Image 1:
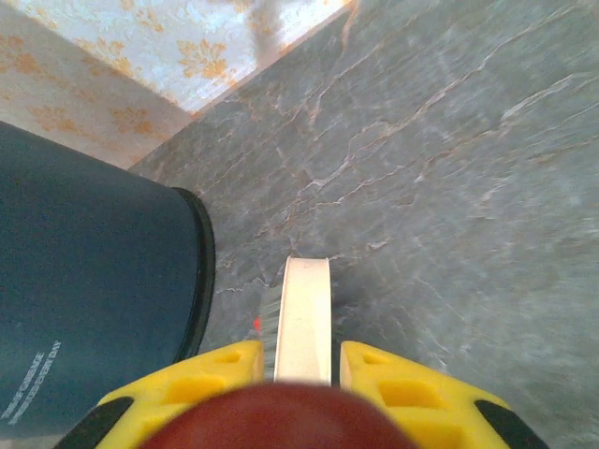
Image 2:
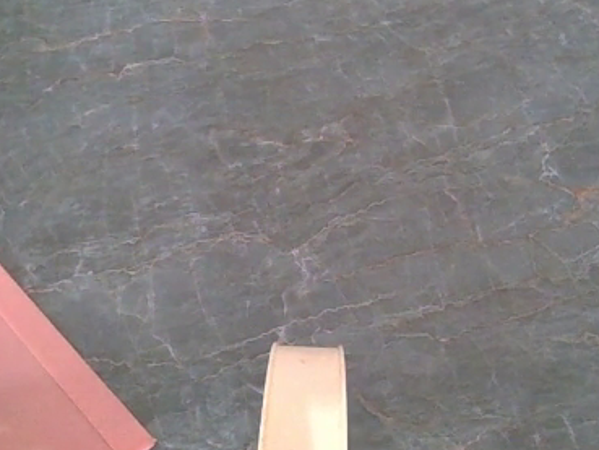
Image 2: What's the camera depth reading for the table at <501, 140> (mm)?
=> Roughly 359 mm.
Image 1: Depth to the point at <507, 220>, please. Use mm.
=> Roughly 166 mm.
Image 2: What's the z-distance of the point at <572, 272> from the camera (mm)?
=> Roughly 309 mm.
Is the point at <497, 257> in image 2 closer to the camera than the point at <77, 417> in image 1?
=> No.
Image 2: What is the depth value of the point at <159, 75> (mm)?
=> Roughly 410 mm.
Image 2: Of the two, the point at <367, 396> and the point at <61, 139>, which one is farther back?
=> The point at <61, 139>.
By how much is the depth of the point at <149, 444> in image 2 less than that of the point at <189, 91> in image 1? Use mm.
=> 115 mm.
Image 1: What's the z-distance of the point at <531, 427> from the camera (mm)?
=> Roughly 138 mm.
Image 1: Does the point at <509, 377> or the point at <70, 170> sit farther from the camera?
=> The point at <70, 170>.
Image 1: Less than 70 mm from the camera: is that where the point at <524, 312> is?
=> No.
